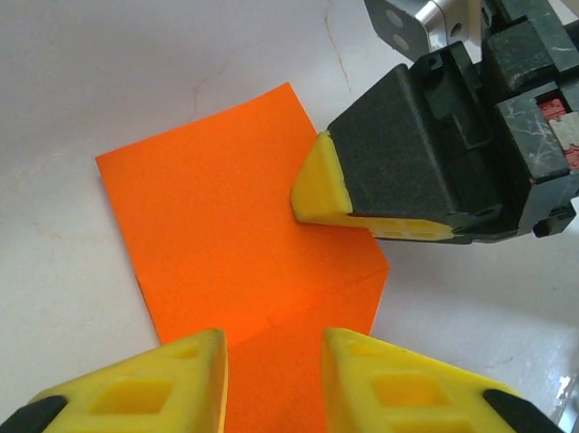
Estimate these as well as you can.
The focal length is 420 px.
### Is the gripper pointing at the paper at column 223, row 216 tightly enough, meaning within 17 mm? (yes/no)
no

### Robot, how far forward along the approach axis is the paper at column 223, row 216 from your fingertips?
3.8 in

